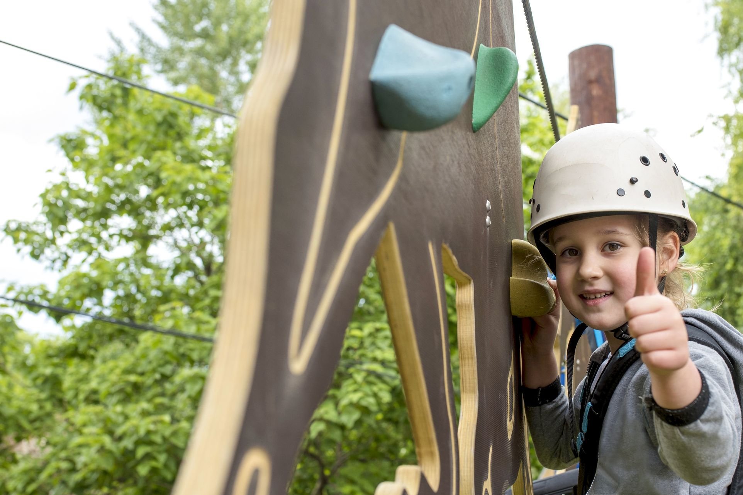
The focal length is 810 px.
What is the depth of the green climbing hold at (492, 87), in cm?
131.0
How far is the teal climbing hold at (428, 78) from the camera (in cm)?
82.1
